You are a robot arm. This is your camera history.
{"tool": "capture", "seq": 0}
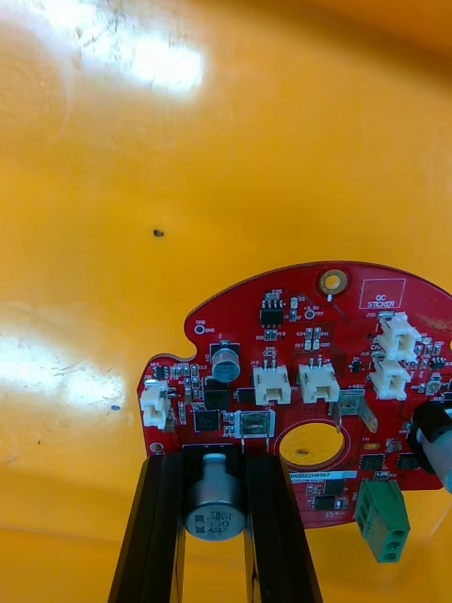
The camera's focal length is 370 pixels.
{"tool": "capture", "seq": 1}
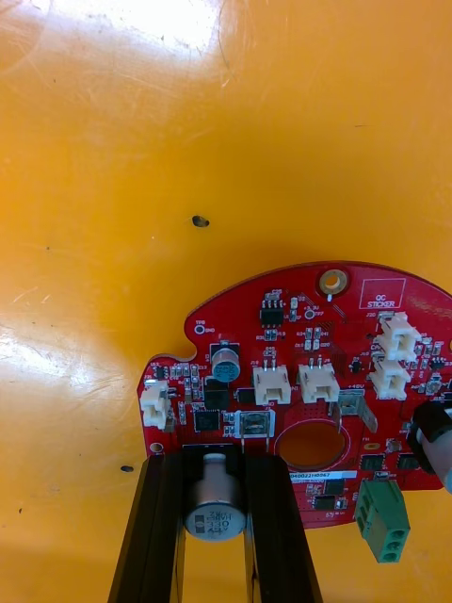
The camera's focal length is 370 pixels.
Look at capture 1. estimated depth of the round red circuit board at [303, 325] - 83 millimetres
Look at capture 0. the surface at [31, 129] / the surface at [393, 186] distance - 134 millimetres
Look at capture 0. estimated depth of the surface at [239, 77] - 125 millimetres
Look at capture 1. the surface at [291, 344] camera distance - 85 millimetres
